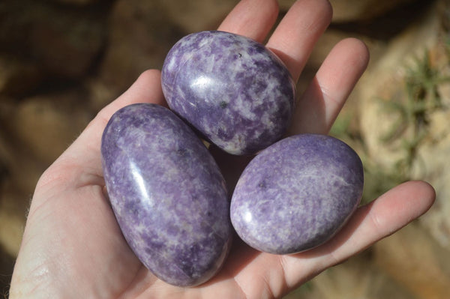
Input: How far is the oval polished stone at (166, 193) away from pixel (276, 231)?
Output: 0.040 metres
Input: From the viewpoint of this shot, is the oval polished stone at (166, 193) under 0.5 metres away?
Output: Yes
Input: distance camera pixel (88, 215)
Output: 0.270 metres
